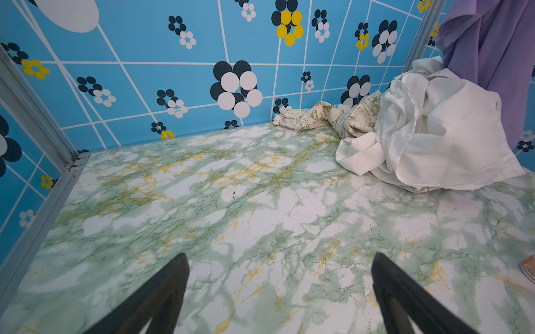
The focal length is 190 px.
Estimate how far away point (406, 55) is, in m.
0.78
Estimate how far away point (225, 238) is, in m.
0.34
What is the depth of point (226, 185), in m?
0.43
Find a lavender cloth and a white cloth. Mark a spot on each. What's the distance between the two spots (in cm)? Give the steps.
Lavender cloth: at (485, 37), depth ~ 35.4 cm
White cloth: at (437, 145), depth ~ 35.0 cm
Gap in the image plane ~ 21.6 cm
Depth gap = 35.4 - 35.0 = 0.4 cm
Straight-line distance = sqrt(gap in the image plane**2 + depth gap**2) = sqrt(21.6**2 + 0.4**2) = 21.6 cm
